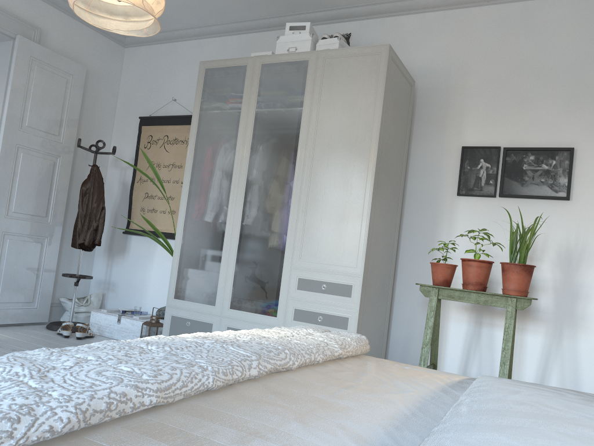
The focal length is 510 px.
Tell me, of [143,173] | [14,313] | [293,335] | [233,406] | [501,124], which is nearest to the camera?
[233,406]

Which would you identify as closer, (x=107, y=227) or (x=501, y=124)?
(x=501, y=124)

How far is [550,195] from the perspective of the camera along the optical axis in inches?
128

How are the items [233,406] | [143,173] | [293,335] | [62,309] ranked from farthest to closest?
[62,309]
[143,173]
[293,335]
[233,406]

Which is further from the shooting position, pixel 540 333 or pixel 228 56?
pixel 228 56

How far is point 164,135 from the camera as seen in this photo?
477 cm

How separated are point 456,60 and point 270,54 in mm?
1325

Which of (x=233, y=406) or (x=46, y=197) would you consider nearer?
(x=233, y=406)

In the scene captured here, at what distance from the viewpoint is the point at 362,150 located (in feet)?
10.1

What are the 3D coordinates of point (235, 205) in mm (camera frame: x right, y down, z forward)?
(-416, -183, 3462)

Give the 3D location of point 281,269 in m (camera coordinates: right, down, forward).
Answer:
(-0.19, 0.45, 6.20)

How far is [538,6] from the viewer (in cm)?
343

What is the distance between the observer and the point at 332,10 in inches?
159

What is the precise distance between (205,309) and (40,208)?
1972mm

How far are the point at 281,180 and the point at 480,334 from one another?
3280mm

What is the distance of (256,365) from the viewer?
100 cm

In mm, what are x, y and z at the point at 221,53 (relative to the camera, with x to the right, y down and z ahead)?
(-674, -1603, 4617)

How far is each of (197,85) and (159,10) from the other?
188cm

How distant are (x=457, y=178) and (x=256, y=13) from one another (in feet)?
7.10

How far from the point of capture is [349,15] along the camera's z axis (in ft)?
13.2

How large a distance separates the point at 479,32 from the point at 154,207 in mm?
3058

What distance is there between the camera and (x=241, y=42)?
178 inches

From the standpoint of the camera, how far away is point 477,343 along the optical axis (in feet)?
11.1
